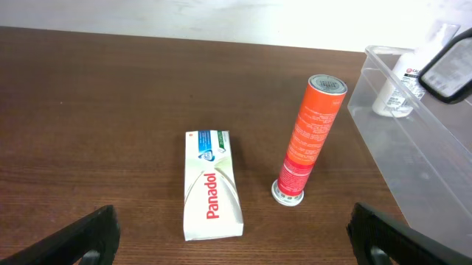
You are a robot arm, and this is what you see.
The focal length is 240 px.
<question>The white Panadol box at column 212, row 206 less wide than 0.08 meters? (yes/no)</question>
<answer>Yes.</answer>
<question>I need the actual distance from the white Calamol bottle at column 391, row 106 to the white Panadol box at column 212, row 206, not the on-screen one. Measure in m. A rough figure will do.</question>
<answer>About 0.24 meters.</answer>
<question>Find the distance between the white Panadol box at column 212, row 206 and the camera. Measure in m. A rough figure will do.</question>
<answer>About 0.21 meters.</answer>
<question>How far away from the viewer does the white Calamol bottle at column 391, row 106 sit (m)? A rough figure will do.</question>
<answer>About 0.28 meters.</answer>
